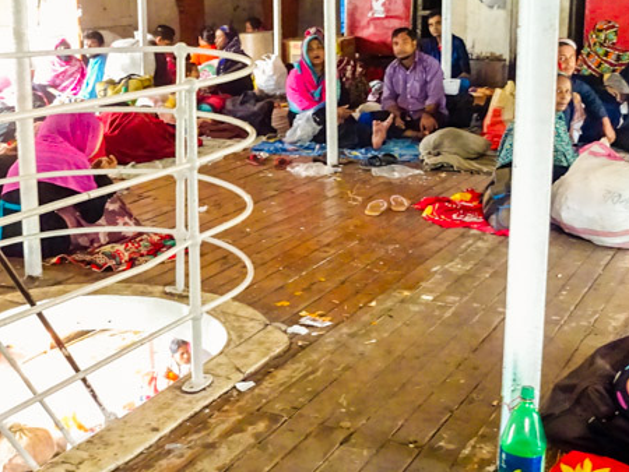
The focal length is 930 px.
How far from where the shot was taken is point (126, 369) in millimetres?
7138

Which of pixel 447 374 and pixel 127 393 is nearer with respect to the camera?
pixel 447 374

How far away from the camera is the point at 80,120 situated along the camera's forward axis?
6.23 metres

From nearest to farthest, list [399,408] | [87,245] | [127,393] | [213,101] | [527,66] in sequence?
[527,66]
[399,408]
[87,245]
[127,393]
[213,101]

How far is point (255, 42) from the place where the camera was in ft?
43.3

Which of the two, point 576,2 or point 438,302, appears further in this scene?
point 576,2

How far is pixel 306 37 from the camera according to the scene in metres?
8.89

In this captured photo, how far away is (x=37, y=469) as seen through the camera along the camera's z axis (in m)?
3.27

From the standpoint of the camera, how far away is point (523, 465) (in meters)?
2.89

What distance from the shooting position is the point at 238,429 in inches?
140

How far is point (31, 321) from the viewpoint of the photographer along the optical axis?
552 centimetres

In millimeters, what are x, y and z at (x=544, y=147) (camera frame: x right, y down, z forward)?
(714, -278, 2924)

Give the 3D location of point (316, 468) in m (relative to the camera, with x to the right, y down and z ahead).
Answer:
(0.01, 0.81, 3.29)

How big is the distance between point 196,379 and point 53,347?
247 cm

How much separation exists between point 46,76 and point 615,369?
10000mm

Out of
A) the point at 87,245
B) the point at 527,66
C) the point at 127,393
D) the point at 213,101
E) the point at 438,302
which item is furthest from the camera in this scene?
the point at 213,101

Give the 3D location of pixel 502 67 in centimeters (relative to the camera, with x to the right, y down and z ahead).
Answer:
(204, -184, 1018)

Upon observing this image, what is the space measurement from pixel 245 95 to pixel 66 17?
4668 mm

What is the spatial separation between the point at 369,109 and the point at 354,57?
1.70 metres

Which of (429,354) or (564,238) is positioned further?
(564,238)

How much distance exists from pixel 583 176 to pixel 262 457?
3355mm

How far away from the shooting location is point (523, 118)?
9.61 ft

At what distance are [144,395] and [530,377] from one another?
15.1 feet
